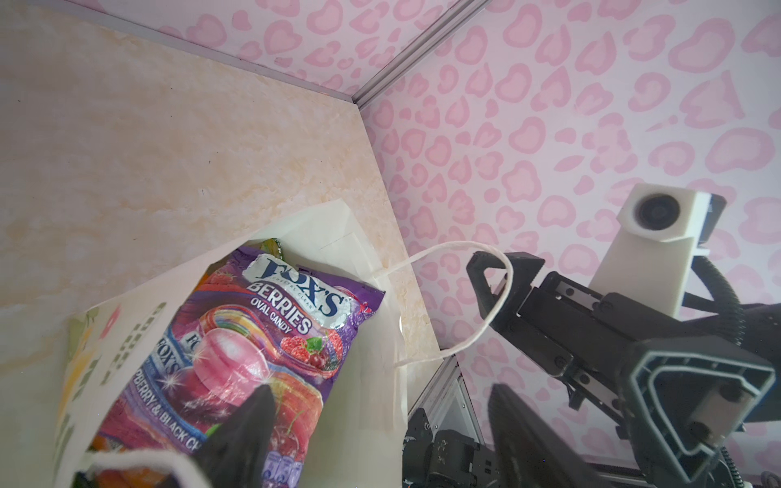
How far must the end effector move forward until its tips are level with the purple berry candy packet located at (262, 337), in centimetres? 7.1 centimeters
Is the purple berry candy packet located at (262, 337) on the left or right of the gripper as seen in the photo? Left
